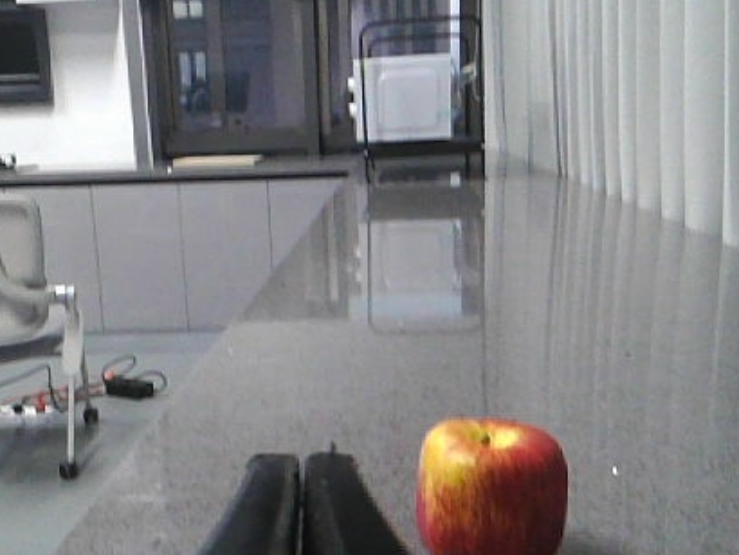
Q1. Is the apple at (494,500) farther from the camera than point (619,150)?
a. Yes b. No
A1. b

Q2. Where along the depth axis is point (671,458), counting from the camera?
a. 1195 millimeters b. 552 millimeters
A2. b

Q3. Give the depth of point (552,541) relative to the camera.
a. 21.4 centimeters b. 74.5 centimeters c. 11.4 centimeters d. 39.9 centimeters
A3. d

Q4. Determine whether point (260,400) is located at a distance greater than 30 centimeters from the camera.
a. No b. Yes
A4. b

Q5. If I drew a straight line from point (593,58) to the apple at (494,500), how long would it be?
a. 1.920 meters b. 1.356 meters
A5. a

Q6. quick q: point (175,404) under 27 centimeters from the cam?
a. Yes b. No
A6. b

